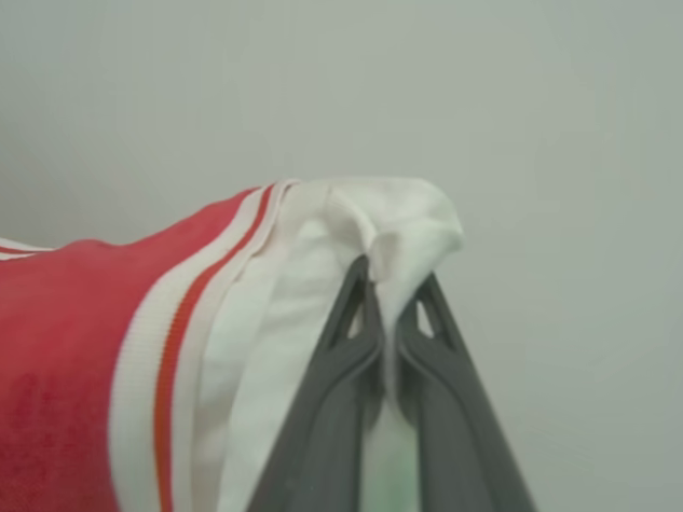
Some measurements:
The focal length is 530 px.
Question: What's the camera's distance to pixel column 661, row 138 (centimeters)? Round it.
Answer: About 30cm.

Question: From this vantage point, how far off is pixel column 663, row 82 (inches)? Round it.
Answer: Its depth is about 12in.

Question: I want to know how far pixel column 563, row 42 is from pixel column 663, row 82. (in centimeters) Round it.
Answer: Around 6cm, point to point.

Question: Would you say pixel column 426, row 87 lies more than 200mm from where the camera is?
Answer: yes

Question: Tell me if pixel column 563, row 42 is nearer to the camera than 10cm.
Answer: no

